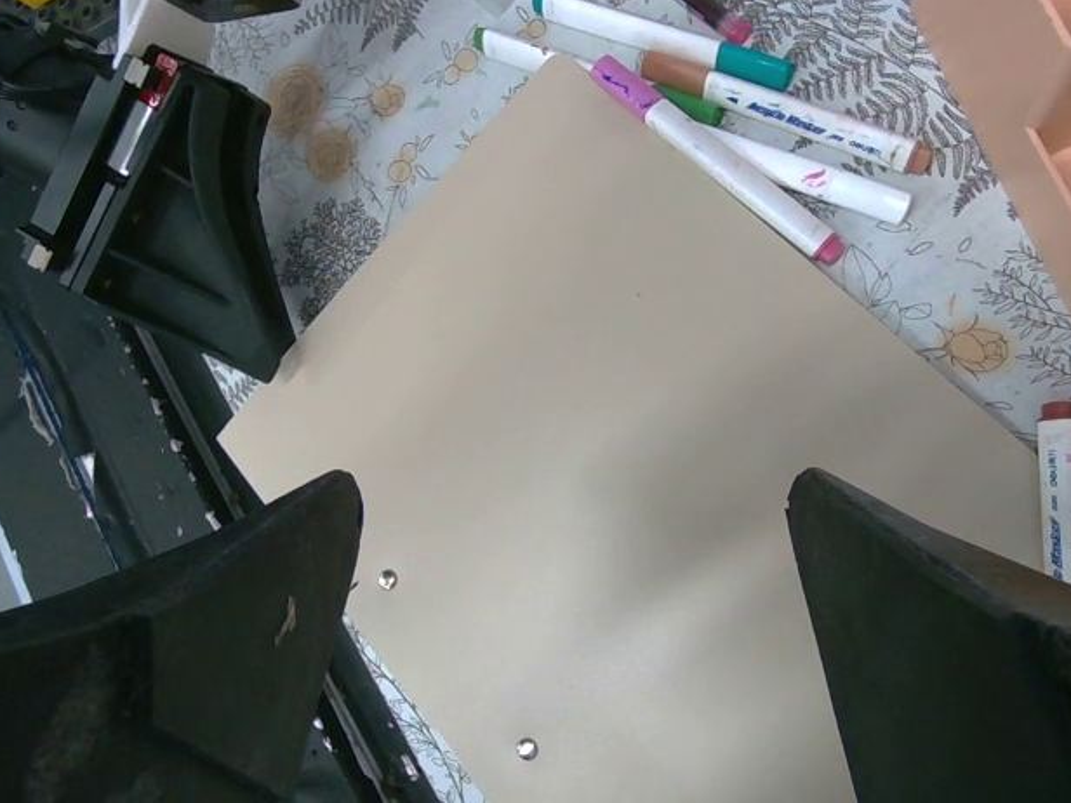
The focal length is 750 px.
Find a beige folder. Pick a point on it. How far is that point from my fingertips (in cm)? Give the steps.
Where the fingertips would meet: pixel (573, 487), depth ≈ 14.9 cm
Beige folder: pixel (583, 367), depth ≈ 30.8 cm
Forward = object depth − fingertip depth = 30.8 − 14.9 = 15.9 cm
Right of the fingertips ≈ 0.3 cm
Down from the fingertips ≈ -2.9 cm
Total distance = √(forward² + right² + down²) = √(15.9² + 0.3² + (-2.9)²) = 16.2 cm
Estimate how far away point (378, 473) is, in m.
0.320
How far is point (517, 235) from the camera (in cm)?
32.3
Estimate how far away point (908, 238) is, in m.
0.285
